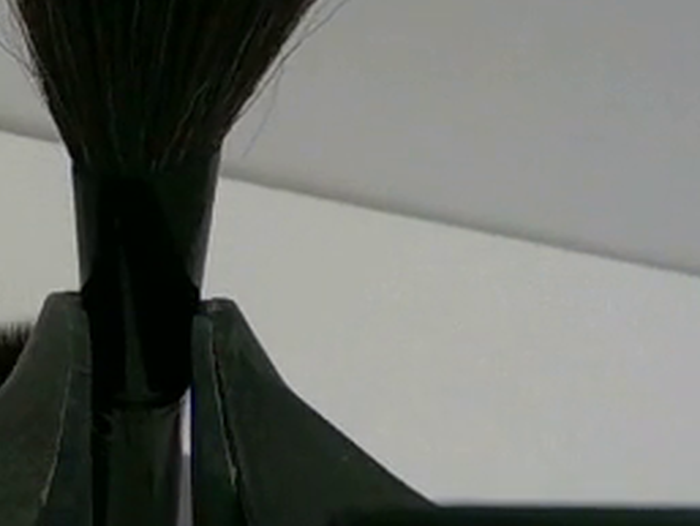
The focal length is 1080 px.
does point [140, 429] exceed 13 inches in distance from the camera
Nope
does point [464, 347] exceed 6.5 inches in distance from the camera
Yep
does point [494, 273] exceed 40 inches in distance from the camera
Nope
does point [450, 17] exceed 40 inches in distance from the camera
Nope
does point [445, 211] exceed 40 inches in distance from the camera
Nope
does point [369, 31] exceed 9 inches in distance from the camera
Yep
